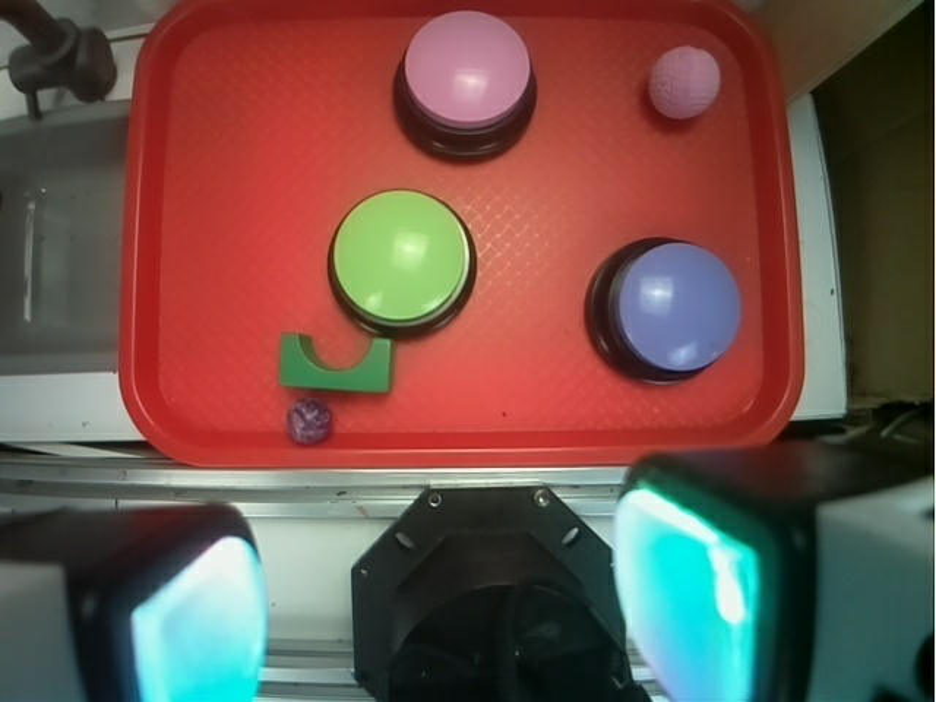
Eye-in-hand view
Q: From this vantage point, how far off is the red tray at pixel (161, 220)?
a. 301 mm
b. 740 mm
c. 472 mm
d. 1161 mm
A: a
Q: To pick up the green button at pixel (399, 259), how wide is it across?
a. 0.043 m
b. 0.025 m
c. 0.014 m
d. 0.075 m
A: d
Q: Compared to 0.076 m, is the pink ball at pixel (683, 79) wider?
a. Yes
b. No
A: b
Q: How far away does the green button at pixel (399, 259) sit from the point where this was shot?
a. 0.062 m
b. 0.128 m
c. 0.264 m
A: c
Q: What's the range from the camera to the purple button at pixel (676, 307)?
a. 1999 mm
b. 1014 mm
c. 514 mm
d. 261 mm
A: d
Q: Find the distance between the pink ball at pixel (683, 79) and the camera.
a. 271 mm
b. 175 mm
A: a
